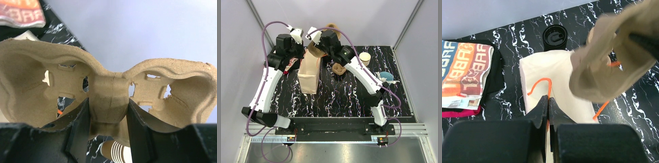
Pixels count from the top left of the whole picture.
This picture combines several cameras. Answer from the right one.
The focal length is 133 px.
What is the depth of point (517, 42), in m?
0.56
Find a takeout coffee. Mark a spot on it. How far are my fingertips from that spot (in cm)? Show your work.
Where the fingertips would meet: pixel (549, 99), depth ≈ 14.9 cm
Takeout coffee: pixel (555, 36), depth ≈ 48.2 cm
Ahead = object depth − fingertip depth = 48.2 − 14.9 = 33.3 cm
Right of the fingertips ≈ 1.8 cm
Down from the fingertips ≈ -18.9 cm
Distance = √(ahead² + right² + down²) = √(33.3² + 1.8² + (-18.9)²) = 38.3 cm
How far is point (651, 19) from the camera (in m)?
0.11
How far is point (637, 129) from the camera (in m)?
0.49
